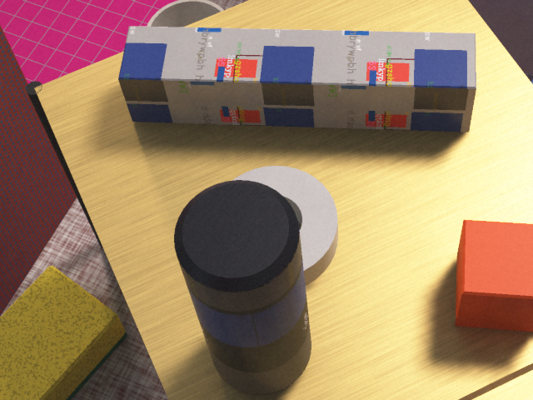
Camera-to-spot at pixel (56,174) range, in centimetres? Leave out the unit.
152.5

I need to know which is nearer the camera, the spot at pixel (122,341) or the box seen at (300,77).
box seen at (300,77)

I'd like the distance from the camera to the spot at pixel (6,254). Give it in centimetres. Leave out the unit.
147.1

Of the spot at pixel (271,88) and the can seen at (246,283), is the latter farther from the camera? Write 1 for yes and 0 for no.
0

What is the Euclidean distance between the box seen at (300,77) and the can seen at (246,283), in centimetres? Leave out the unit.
19.1

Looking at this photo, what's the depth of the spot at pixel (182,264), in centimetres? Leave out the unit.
42.1

